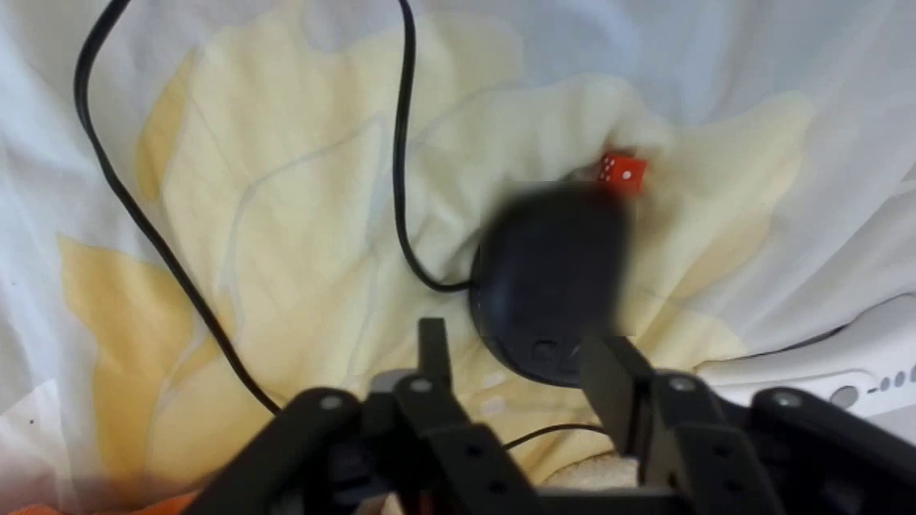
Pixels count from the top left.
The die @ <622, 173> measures 2.2 centimeters across.
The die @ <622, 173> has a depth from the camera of 27.6 centimeters.
